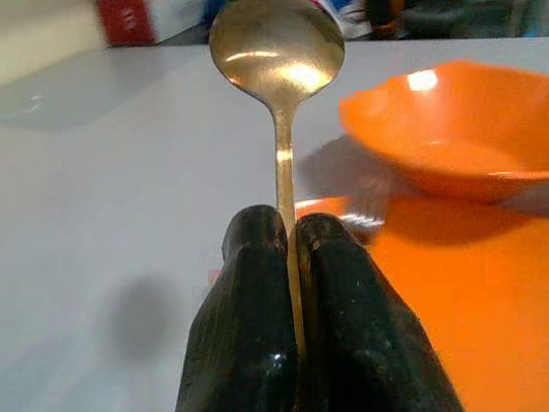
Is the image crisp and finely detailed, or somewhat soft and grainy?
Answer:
It is somewhat soft and grainy.
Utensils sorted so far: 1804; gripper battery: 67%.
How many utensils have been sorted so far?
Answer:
So far, 1804 utensils have been sorted.
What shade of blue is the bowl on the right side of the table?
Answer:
It isn't blue; it's orange.
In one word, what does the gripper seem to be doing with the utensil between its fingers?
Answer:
Holding
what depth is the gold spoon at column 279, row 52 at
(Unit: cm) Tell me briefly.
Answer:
Roughly 12.3 centimeters.
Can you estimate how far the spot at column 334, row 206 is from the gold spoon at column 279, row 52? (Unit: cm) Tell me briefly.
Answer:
Roughly 17.8 centimeters in a straight line.
